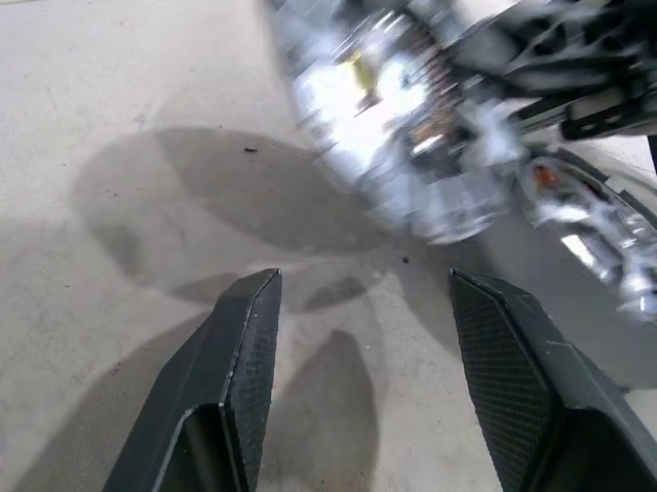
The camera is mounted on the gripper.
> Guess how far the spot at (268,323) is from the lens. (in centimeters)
9.9 centimeters.
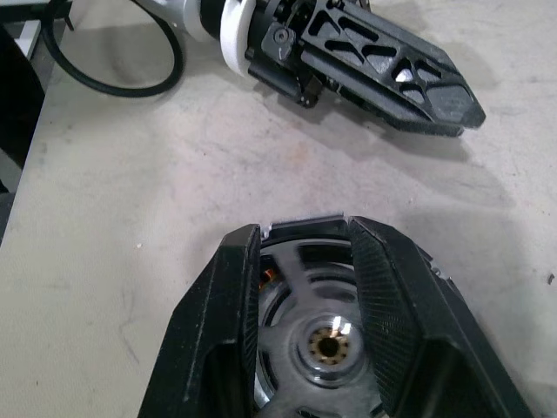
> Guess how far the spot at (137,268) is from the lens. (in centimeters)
15.1 centimeters.
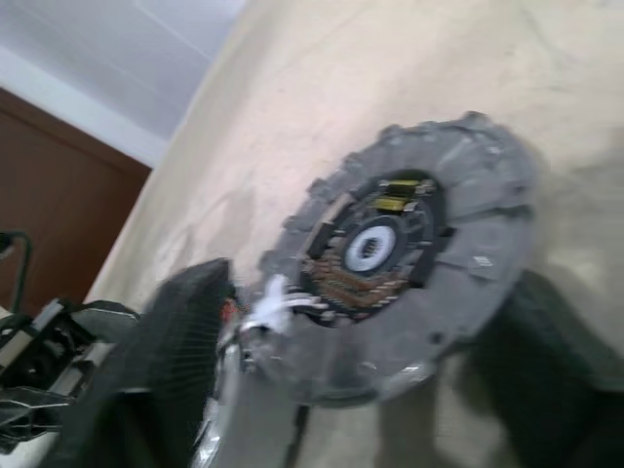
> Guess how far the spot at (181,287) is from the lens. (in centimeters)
8.2 centimeters.
